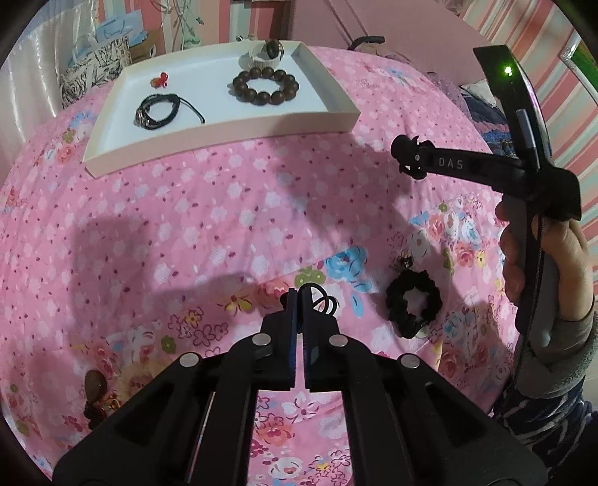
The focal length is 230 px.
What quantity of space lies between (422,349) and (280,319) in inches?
6.64

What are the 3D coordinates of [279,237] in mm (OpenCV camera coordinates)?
(-17, -1, 201)

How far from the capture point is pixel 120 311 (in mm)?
149

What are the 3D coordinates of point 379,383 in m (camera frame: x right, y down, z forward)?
(0.024, 0.043, 0.056)

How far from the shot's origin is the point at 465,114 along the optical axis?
29.25 inches

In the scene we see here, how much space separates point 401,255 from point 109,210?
30.5cm

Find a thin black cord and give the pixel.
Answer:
(324, 299)

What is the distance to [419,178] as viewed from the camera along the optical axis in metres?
0.216

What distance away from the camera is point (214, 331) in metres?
0.161

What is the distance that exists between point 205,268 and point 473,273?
29.7 cm

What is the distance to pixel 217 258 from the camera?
0.606ft

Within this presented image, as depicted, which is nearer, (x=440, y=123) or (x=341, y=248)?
(x=341, y=248)

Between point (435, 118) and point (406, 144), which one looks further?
point (435, 118)

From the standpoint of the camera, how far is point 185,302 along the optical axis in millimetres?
166

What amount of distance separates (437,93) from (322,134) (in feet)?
1.317

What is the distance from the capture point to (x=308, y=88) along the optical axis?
0.299 metres

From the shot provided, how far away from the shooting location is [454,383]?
17.0cm
